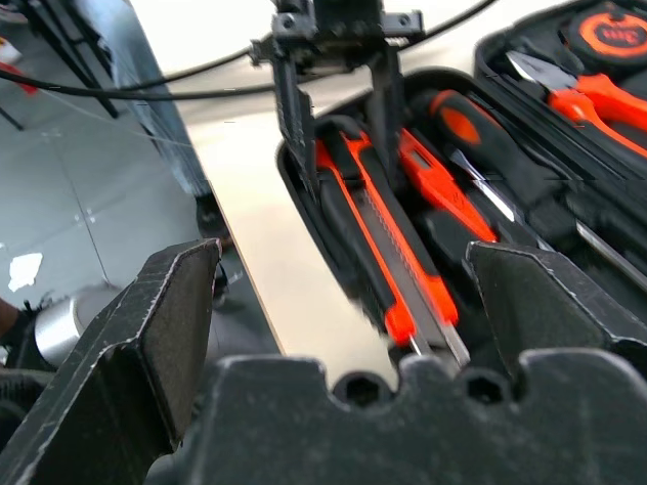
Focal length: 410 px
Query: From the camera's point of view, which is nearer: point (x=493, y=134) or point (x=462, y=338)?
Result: point (x=462, y=338)
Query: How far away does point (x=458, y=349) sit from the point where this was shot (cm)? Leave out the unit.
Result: 16.1
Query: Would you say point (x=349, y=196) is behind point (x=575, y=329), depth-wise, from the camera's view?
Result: yes
